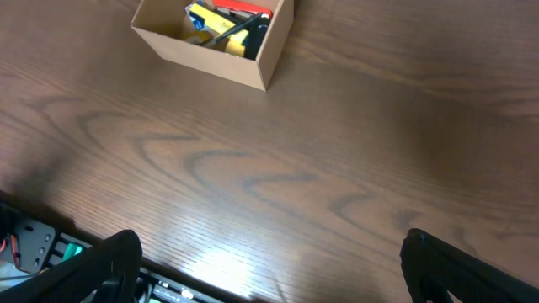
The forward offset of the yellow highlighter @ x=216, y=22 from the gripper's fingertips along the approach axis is 409 mm.
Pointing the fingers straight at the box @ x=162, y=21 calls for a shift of 168 mm left and 79 mm up.
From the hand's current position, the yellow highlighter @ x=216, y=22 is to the left.
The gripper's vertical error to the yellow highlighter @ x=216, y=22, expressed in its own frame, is 77 mm up.
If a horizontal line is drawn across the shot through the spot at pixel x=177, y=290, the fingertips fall above it.
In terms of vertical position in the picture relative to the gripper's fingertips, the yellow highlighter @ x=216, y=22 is further up.
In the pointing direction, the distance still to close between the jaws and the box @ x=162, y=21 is 401 mm.
